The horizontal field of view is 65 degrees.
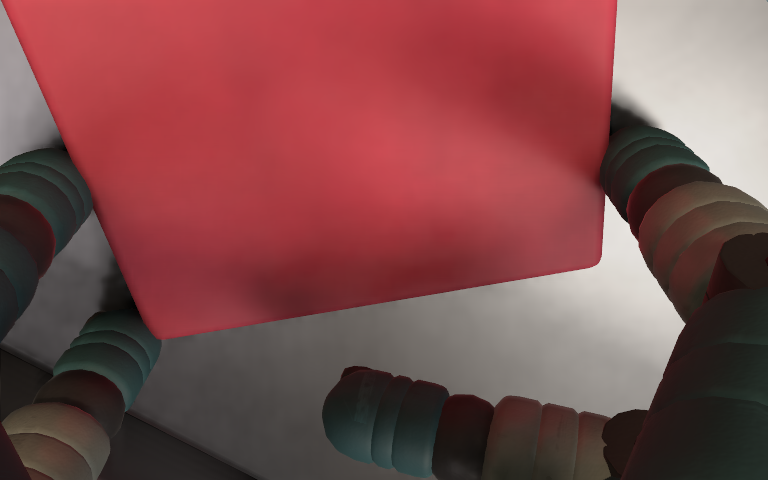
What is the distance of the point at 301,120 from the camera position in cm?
10.8

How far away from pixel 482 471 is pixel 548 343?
5.8 cm

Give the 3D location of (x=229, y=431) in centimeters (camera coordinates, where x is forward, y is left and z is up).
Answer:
(15.8, 4.0, -5.0)

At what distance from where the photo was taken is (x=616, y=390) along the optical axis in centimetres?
16.2

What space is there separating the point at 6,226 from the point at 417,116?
0.224 ft

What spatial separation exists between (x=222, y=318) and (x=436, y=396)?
0.050 m

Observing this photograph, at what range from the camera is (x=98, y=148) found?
10.7cm

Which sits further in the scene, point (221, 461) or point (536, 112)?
point (221, 461)

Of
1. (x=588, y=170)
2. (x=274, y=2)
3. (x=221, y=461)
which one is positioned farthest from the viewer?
(x=221, y=461)

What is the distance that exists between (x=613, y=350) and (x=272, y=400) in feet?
0.288

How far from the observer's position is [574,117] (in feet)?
0.369

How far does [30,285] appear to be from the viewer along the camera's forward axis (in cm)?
8.9

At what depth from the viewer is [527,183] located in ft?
0.389

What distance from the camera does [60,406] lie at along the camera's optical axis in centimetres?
10.5

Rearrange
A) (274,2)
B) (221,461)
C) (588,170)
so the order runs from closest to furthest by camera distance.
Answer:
(274,2) → (588,170) → (221,461)

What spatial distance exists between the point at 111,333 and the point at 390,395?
2.32 inches

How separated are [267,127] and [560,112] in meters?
0.054

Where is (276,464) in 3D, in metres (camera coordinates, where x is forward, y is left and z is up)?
(0.166, 0.030, -0.062)

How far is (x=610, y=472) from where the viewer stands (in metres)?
0.094

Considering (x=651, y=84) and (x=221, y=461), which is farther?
(x=221, y=461)

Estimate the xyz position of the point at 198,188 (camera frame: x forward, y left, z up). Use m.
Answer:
(0.113, 0.034, 0.010)

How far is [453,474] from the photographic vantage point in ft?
0.333
